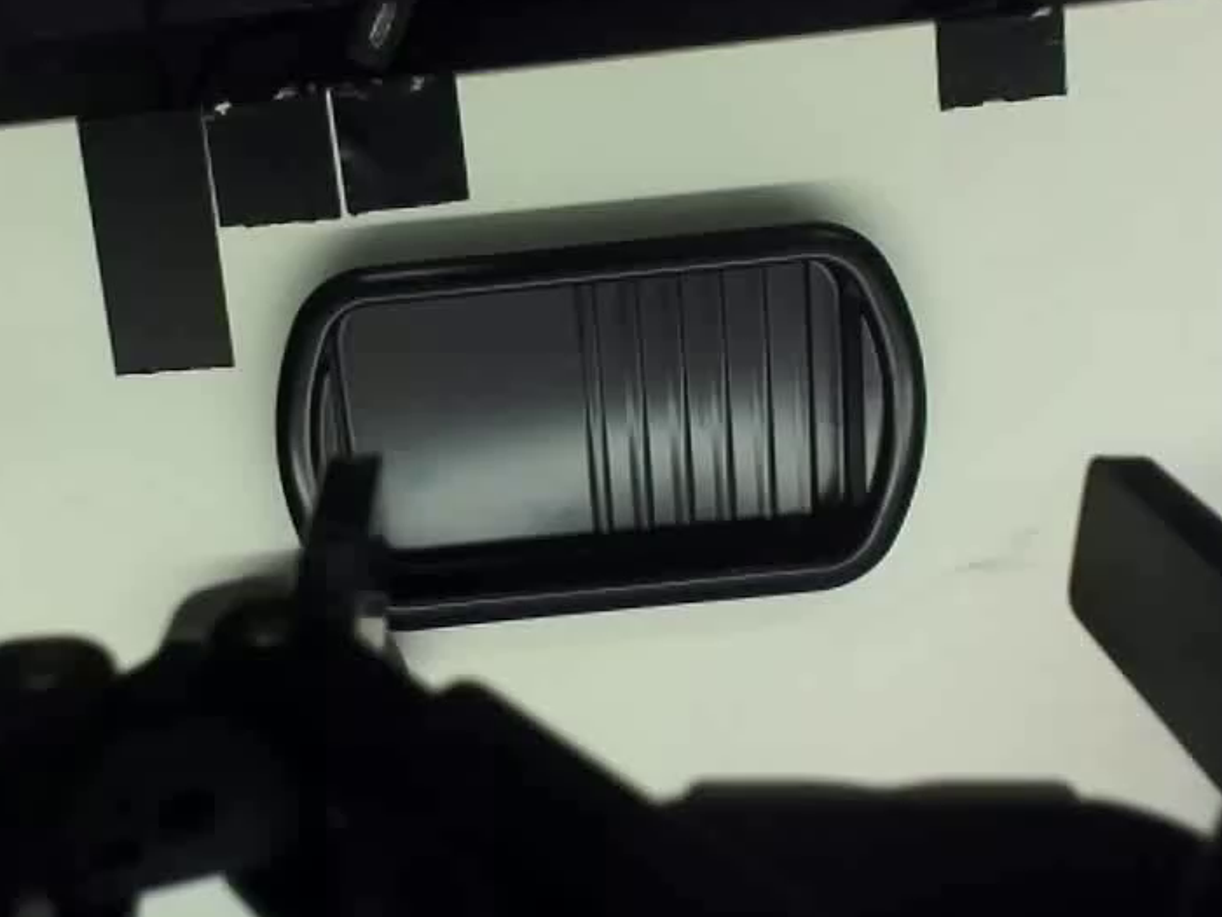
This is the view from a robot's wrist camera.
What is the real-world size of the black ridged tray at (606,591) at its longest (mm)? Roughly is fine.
around 263 mm
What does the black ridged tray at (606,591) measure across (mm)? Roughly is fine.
Close to 150 mm.
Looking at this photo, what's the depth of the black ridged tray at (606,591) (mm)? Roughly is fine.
I'd estimate 527 mm.
